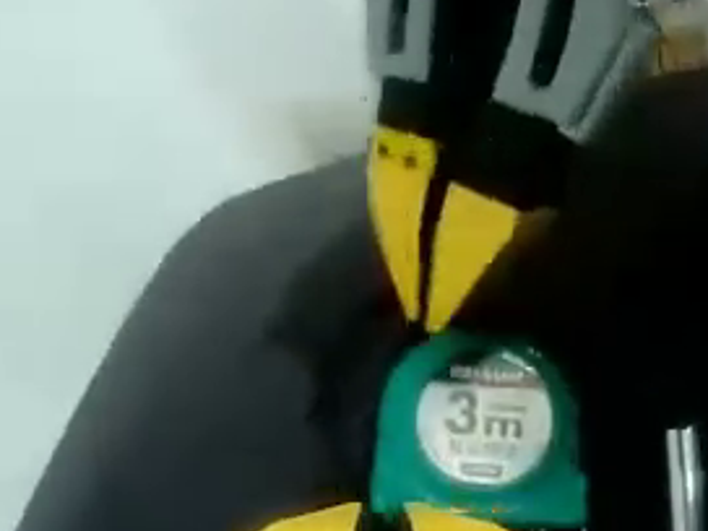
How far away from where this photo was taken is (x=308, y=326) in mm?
247

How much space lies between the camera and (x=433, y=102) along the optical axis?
5.31 inches

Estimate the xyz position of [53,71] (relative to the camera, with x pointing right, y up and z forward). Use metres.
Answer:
(-0.226, 0.143, 0.350)

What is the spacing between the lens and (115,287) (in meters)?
0.382

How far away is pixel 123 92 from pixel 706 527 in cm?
45.7

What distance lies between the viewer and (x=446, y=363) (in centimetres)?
14.7

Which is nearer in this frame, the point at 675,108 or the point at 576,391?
the point at 576,391

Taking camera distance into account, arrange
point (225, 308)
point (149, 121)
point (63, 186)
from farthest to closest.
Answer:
point (149, 121) → point (63, 186) → point (225, 308)

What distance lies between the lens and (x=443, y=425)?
13.6 centimetres

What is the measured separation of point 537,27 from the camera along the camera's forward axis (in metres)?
0.108

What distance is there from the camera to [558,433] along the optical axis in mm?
130

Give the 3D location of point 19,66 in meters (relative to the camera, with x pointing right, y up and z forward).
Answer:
(-0.240, 0.141, 0.323)

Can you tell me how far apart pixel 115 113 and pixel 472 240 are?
364 mm

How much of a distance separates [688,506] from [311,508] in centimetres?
11.8

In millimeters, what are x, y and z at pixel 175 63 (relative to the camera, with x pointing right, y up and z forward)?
(-164, 183, 463)

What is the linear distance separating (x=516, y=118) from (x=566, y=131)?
0.040ft

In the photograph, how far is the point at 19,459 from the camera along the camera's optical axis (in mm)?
285

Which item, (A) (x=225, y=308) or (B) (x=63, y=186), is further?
(B) (x=63, y=186)

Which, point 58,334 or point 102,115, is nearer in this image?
point 58,334

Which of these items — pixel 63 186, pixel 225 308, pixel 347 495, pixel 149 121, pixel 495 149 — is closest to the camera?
pixel 495 149

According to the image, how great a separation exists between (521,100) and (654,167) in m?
0.128

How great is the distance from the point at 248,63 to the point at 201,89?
0.088 metres

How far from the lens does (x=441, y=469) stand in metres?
0.130
